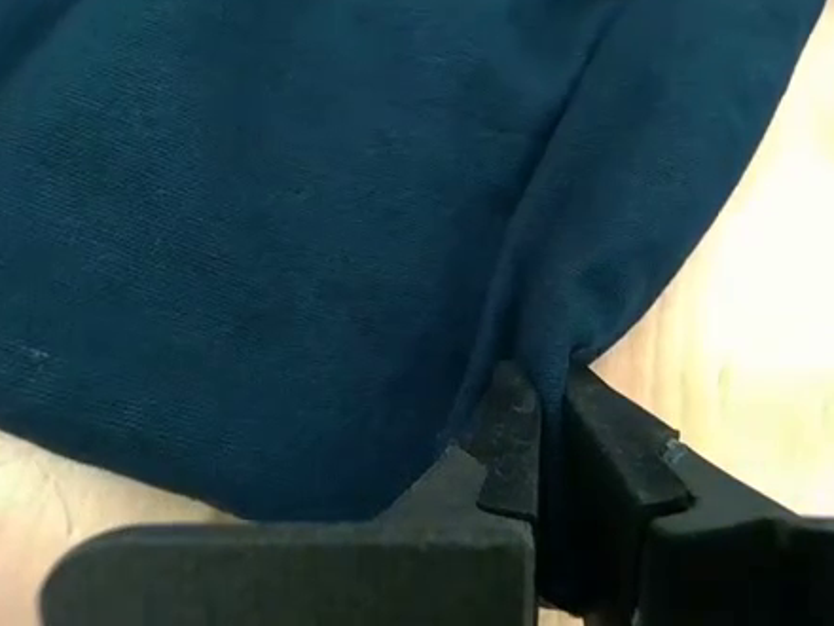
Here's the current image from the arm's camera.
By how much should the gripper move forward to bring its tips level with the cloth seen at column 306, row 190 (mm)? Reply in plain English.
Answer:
Around 10 millimetres forward.
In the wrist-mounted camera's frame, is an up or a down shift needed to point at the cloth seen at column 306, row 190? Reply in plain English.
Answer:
Up, toward the cloth seen at column 306, row 190.
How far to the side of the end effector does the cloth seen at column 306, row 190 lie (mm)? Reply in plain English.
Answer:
Best guess: 41 millimetres to the left.
